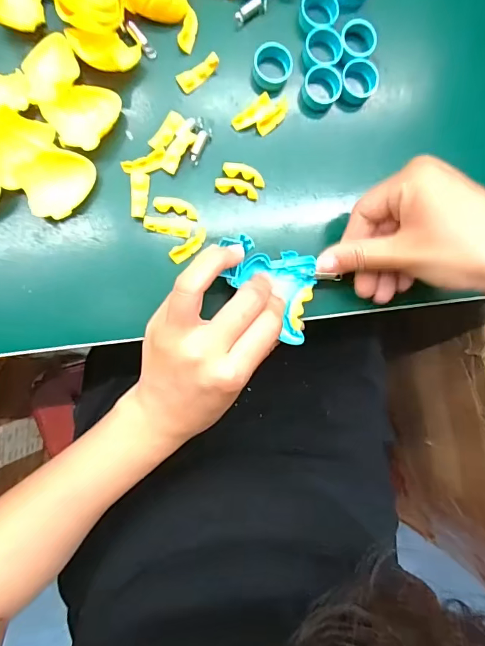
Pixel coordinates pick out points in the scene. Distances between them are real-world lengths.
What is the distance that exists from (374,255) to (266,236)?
0.077m

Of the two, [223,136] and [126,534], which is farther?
[126,534]

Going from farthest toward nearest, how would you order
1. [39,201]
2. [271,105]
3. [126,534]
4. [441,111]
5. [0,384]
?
1. [0,384]
2. [441,111]
3. [126,534]
4. [271,105]
5. [39,201]

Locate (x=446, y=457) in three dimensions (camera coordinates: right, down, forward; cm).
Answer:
(26.7, 17.6, 52.9)

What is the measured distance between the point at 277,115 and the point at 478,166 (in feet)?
0.989

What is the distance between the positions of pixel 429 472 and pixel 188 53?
1.944 feet

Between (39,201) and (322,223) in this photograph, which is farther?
(322,223)

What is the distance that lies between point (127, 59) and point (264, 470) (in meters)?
0.330

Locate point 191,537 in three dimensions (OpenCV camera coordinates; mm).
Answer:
(-41, 173, 327)

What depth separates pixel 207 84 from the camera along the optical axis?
0.277 meters

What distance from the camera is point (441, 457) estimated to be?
54.0 cm

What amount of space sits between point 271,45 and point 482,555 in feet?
2.026

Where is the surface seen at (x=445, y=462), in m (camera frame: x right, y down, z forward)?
(0.268, 0.184, 0.534)

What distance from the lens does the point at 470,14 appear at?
364mm

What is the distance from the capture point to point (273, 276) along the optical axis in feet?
0.898

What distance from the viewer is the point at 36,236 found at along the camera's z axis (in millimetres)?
262

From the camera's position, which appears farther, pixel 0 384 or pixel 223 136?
pixel 0 384

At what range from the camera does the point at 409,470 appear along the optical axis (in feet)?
2.111

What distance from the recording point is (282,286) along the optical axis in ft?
0.897

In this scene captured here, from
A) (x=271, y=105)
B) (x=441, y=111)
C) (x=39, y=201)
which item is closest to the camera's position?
(x=39, y=201)

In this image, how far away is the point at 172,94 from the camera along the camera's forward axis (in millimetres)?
273

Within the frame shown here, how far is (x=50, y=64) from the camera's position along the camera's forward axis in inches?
9.97

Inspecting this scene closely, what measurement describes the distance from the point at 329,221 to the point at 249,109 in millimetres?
93
